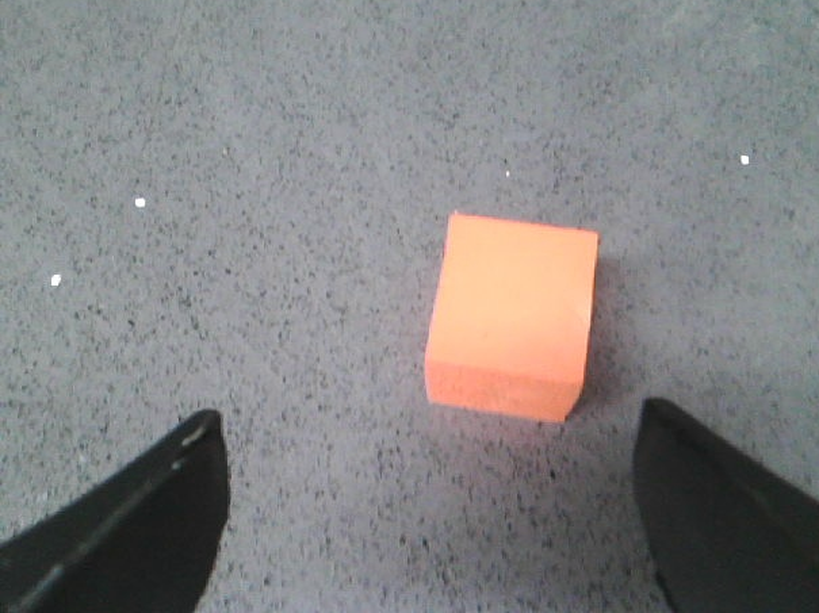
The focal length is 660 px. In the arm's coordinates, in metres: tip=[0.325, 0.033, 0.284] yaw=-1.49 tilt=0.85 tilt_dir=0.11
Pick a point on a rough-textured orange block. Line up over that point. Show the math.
Rough-textured orange block: pixel (509, 322)
Spot straight below the gripper: (460, 555)
Error right in the image ≈ 0.022 m
Error up in the image ≈ 0.073 m
Image right, in the arm's axes = (cos(yaw), sin(yaw)) = (cos(-1.49), sin(-1.49)) = (0.081, -0.997)
Image up, in the arm's axes = (-sin(yaw), cos(yaw)) = (0.997, 0.081)
Move = error right · image right + error up · image up = 0.022 · (0.081, -0.997) + 0.073 · (0.997, 0.081) = (0.075, -0.016) m
New position = tip + move = (0.325, 0.033) + (0.075, -0.016) = (0.400, 0.017) m
Length of the move = √(0.075² + (-0.016)²) = 0.077 m
Lined up before the move (within 0.02 m)? 0.077 ≥ 0.02, so no
